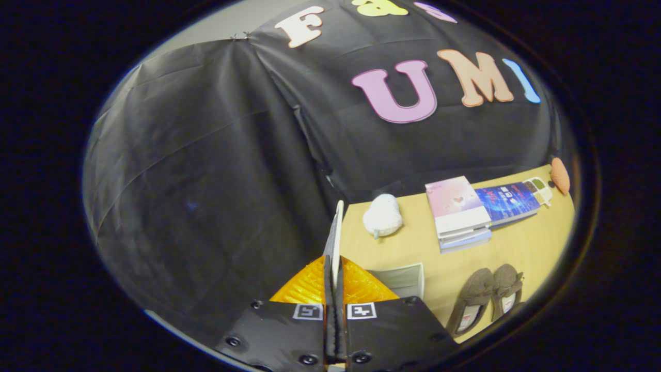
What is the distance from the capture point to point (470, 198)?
1.335ft

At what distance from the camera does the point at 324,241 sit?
77.3 centimetres

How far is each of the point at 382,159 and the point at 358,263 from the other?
551 millimetres

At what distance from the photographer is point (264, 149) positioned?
55.4 centimetres

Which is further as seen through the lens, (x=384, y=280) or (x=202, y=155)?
(x=202, y=155)

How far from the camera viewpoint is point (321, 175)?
820 millimetres

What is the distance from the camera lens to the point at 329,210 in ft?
2.715

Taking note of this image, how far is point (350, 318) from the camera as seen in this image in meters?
0.057

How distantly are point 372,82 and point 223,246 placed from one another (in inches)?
34.27

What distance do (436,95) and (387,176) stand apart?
1.721 ft

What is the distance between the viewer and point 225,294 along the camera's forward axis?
34.3cm

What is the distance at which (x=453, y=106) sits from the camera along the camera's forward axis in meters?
0.494

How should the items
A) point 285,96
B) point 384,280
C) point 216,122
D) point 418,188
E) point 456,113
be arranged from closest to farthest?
1. point 384,280
2. point 216,122
3. point 456,113
4. point 285,96
5. point 418,188

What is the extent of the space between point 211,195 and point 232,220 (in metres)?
0.105

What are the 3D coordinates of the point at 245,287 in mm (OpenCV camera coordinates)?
(-293, 352, 408)

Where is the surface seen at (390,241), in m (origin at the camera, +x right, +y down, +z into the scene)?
(0.187, 0.191, 0.538)

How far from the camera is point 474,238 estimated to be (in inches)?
13.66

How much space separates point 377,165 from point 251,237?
0.663 m

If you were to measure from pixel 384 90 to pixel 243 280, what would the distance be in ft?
3.156

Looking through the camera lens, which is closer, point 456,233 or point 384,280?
point 384,280

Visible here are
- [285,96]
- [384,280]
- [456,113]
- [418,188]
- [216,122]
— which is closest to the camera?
[384,280]

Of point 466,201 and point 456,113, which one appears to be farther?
point 456,113

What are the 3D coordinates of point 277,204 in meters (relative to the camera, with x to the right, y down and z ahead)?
(-0.207, 0.047, 0.580)
